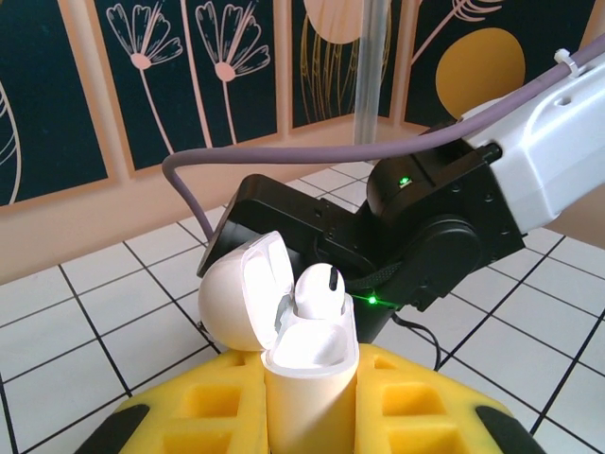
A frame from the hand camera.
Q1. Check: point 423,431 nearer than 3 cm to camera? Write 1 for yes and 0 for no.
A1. 0

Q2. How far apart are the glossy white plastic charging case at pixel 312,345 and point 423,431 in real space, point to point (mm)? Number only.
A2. 33

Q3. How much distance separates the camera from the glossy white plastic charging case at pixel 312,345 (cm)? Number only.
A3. 8.6

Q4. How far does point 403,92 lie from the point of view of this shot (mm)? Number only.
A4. 870

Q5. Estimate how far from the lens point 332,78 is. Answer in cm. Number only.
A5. 84.6

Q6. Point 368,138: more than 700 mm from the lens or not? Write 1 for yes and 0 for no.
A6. 1

